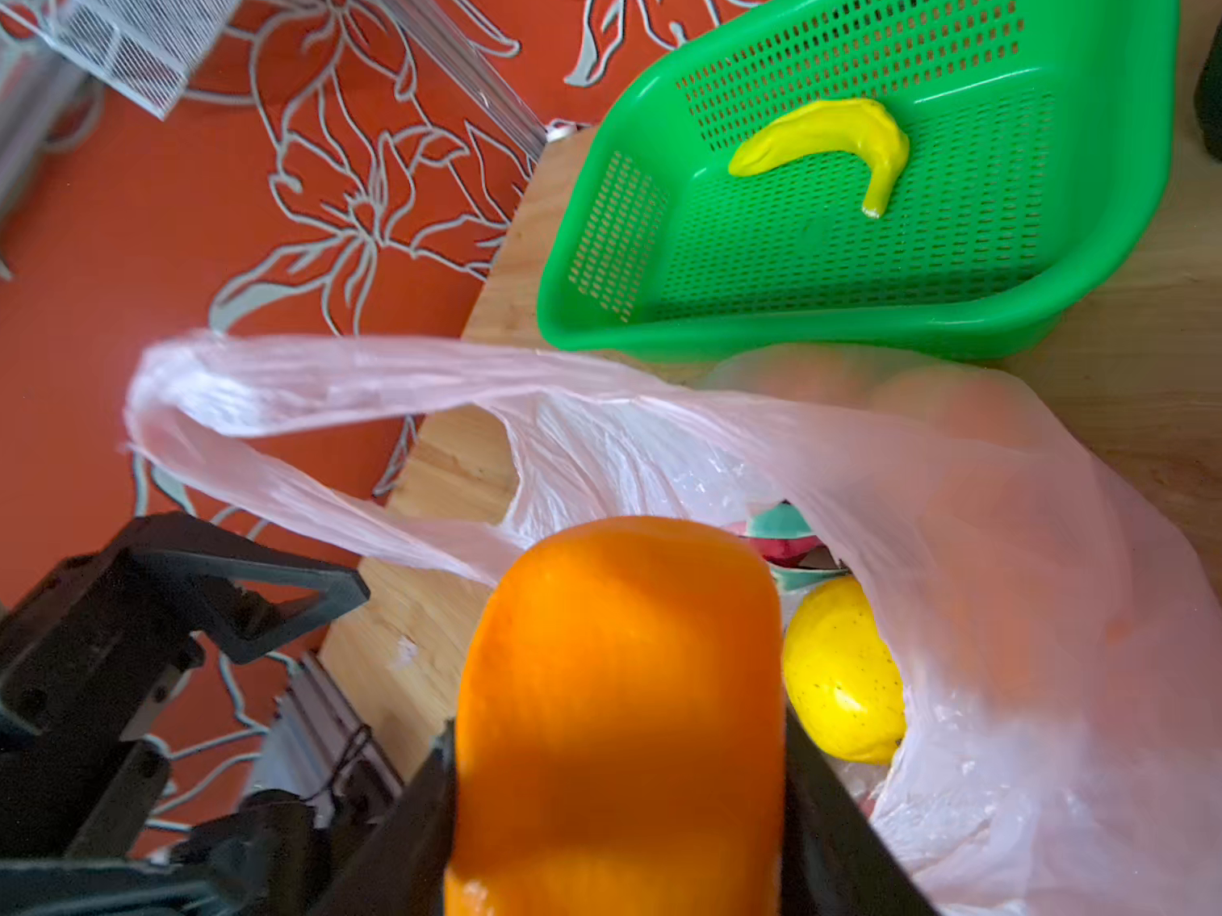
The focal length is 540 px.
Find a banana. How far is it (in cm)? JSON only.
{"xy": [854, 127], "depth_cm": 38.7}
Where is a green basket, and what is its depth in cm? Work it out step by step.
Position in the image: (1010, 50)
Endpoints: (589, 154), (1169, 151)
Size in the image = √((1169 − 589)² + (154 − 151)²) = 580 px
True size ≈ 39.0 cm
Distance = focal length × true size ÷ size in the image = 540 × 39.0 ÷ 580 = 36.3 cm
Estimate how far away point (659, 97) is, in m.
0.48
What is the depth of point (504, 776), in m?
0.07
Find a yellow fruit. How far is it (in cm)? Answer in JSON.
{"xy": [838, 665], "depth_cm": 23.2}
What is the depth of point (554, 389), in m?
0.16
